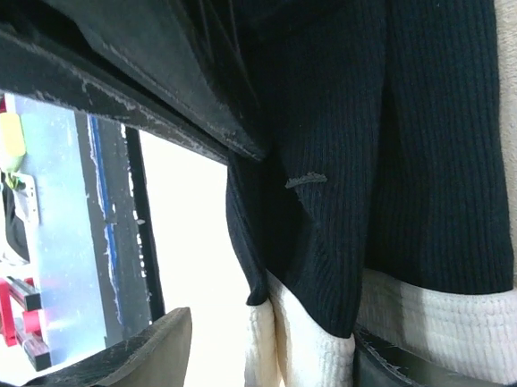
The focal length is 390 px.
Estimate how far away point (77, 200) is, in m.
0.415
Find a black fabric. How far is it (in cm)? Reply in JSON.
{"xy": [375, 76], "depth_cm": 10.6}
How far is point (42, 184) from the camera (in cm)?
55.8
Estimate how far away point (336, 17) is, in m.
0.114
